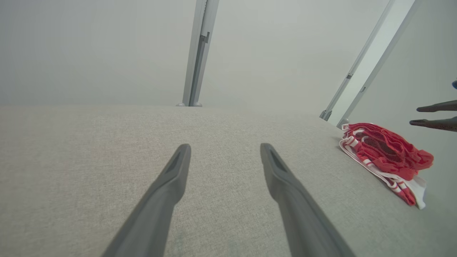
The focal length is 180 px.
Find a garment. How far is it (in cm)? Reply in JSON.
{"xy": [385, 150], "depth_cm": 33.4}
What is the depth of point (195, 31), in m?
0.56
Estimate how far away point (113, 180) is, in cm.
17.3
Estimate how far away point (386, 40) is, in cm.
91.7
